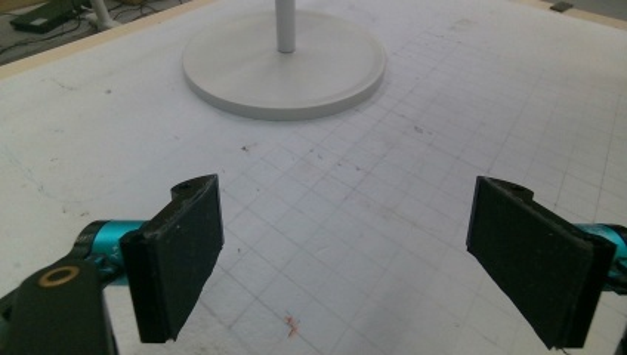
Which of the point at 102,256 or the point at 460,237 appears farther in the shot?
the point at 460,237

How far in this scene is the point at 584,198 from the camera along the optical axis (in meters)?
0.229

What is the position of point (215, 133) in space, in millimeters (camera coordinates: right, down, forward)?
(-80, -35, 261)

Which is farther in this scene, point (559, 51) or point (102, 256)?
point (559, 51)

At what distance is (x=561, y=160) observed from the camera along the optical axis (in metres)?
0.255

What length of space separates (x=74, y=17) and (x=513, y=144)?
7.111 ft

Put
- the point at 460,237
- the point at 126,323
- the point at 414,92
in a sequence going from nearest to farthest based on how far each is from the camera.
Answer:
1. the point at 126,323
2. the point at 460,237
3. the point at 414,92

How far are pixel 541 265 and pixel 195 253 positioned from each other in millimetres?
83

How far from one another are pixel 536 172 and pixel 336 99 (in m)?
0.168

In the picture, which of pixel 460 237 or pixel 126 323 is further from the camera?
pixel 460 237

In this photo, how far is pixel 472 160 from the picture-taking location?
0.823ft

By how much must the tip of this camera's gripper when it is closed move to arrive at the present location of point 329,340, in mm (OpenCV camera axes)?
(-2, 75, 47)

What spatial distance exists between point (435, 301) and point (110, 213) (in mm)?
206

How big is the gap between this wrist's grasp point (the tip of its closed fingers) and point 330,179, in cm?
11.9

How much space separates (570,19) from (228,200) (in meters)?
0.530

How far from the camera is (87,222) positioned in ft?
0.660

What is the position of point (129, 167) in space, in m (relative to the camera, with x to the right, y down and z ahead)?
(-0.135, -0.007, 0.233)

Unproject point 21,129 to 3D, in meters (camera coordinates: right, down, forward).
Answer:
(-0.236, -0.038, 0.257)

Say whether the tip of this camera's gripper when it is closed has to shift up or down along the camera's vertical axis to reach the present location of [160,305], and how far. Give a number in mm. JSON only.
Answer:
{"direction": "down", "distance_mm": 20}

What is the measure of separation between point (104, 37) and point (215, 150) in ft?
0.832

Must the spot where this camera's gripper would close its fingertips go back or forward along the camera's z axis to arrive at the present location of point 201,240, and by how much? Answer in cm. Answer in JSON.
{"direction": "back", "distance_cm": 2.7}

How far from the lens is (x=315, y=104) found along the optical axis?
0.273 metres

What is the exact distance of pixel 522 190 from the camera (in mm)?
87

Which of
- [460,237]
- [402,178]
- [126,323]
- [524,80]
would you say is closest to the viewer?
[126,323]

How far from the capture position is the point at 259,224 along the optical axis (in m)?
0.205

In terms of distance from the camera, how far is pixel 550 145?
267 mm

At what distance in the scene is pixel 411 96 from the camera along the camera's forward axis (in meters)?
0.306
